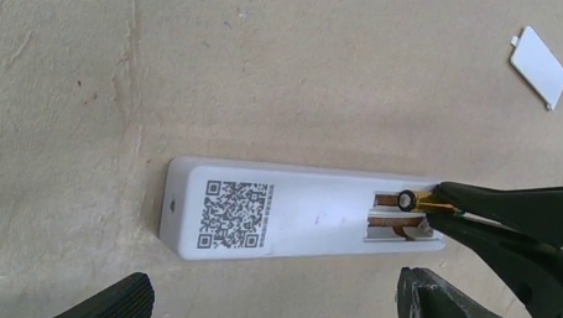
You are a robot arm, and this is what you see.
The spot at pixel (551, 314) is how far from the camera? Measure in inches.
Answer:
6.3 inches
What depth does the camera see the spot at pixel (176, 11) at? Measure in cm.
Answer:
19.2 centimeters
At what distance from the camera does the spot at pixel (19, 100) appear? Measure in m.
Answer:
0.170 meters
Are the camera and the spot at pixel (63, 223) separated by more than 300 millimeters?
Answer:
no
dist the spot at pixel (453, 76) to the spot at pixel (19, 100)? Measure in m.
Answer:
0.205 meters
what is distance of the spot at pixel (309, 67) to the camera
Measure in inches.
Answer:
8.9 inches
